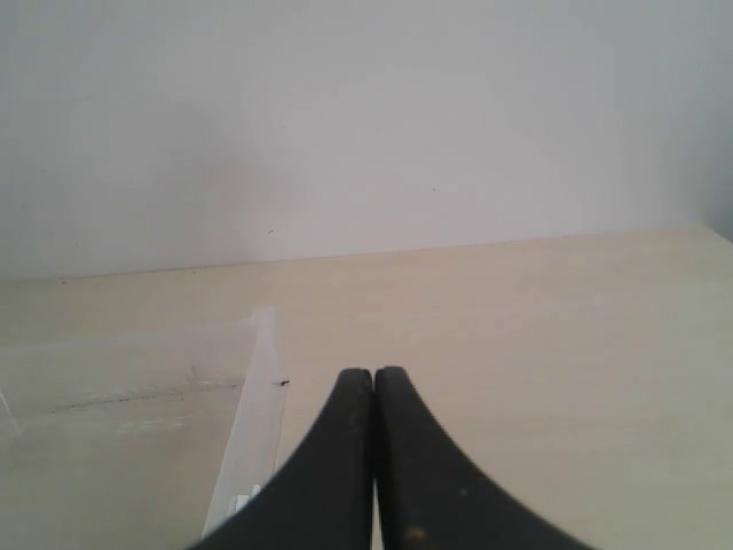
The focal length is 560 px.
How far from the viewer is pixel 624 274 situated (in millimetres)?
588

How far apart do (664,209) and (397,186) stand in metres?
0.31

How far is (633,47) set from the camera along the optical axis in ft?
1.88

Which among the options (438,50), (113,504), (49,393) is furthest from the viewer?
(438,50)

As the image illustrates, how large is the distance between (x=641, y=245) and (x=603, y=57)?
0.703 feet

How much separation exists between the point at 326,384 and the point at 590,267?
0.32m

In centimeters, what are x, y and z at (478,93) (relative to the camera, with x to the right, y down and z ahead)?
(12.0, -16.8, 59.6)

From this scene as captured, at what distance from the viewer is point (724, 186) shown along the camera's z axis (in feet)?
2.13

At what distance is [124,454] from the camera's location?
0.42 meters

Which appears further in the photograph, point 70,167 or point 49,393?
point 70,167

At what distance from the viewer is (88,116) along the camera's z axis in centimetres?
61.2

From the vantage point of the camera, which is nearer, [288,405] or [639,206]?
[288,405]

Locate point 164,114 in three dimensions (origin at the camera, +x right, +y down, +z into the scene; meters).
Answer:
(-0.215, -0.149, 0.610)

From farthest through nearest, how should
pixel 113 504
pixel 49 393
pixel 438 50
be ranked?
pixel 438 50
pixel 49 393
pixel 113 504

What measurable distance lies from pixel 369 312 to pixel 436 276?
9.9cm

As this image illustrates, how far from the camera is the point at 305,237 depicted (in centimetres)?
69.0

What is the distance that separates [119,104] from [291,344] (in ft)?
1.04

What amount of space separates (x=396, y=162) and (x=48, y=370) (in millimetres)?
395

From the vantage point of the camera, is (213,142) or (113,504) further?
(213,142)

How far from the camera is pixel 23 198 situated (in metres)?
0.66

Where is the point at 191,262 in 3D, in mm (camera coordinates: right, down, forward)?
(-216, 12, 710)

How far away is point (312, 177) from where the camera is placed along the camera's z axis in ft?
2.12

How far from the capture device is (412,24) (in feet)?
1.84
